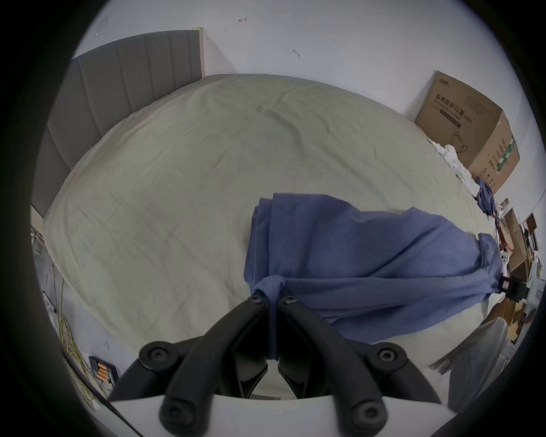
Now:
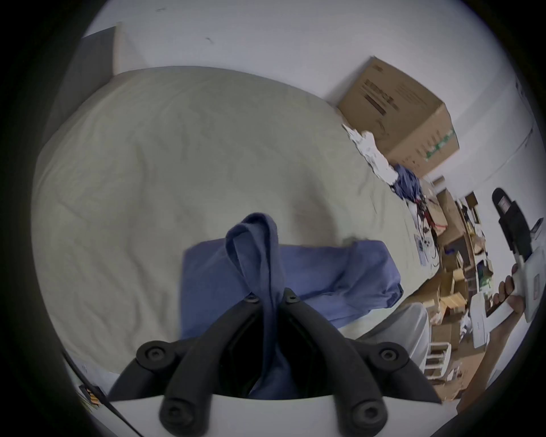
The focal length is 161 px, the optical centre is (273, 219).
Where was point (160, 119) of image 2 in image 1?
[286, 103]
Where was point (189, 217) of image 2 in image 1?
[357, 178]
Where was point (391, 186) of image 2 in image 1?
[475, 198]
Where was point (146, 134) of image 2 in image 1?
[278, 109]
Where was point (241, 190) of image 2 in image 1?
[389, 169]
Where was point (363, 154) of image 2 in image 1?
[450, 166]
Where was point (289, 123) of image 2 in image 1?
[393, 129]
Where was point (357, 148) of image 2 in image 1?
[445, 161]
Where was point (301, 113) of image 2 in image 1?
[397, 123]
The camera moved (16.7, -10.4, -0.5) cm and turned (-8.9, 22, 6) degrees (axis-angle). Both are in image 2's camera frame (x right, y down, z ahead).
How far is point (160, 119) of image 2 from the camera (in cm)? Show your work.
Match in image 1: (286, 103)
Lens distortion: too large to triangulate
Depth by eye ≈ 30.2 cm
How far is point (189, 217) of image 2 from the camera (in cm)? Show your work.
Match in image 1: (357, 178)
Lens distortion: too large to triangulate
Depth by eye ≈ 24.1 cm
